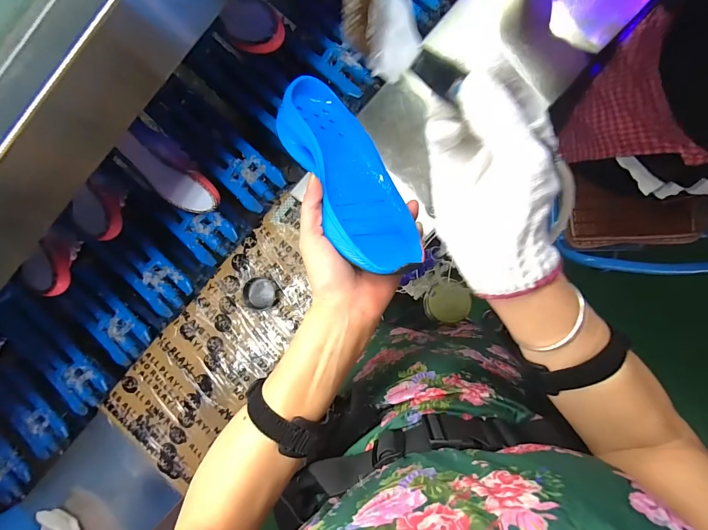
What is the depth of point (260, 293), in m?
0.60
